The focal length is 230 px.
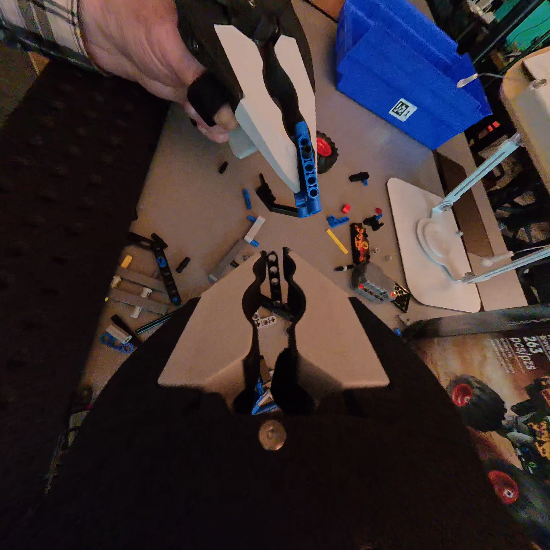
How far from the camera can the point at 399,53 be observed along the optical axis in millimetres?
361

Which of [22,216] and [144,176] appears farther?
[144,176]

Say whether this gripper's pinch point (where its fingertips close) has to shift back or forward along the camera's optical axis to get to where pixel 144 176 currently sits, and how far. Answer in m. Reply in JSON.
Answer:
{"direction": "forward", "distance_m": 0.058}

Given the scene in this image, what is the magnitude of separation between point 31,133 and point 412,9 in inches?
26.76

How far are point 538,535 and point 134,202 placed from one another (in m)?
0.461

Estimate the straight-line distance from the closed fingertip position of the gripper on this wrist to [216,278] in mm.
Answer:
82

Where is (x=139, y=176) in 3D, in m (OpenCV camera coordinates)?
(-0.120, -0.087, 0.203)

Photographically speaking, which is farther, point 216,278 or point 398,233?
point 398,233

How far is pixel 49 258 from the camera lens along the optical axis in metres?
0.153

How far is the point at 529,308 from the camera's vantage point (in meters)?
0.221

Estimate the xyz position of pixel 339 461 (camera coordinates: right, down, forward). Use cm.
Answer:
(1.3, 3.7, 4.5)

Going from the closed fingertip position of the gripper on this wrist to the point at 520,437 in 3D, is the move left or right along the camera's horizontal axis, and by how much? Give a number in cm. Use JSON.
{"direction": "right", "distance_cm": 21.6}

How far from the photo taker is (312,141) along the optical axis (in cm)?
15.9

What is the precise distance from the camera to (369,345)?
7.4cm

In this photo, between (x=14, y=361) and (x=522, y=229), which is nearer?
(x=14, y=361)

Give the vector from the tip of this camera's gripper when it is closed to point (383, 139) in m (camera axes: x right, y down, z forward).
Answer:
(0.208, -0.245, 0.288)

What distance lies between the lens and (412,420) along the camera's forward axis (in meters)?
0.056

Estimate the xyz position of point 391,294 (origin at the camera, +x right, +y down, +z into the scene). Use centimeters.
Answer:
(13.8, 2.3, 27.3)

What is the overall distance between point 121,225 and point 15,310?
0.083 metres

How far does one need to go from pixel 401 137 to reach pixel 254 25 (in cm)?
43.6

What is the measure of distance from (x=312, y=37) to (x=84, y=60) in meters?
0.458

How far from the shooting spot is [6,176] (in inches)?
6.29

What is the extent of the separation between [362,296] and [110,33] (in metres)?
0.325

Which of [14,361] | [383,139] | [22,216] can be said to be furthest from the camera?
[383,139]

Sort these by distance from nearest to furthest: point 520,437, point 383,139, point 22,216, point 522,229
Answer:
point 22,216, point 520,437, point 383,139, point 522,229

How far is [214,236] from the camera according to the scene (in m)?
0.231

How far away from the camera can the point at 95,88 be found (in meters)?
0.208
